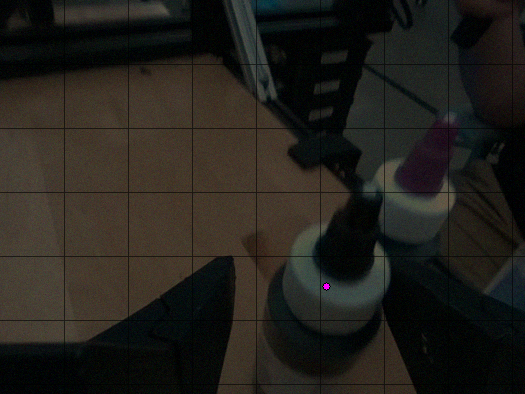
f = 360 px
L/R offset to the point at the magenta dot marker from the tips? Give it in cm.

0.3cm right

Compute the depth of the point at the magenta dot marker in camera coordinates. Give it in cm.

8.3cm

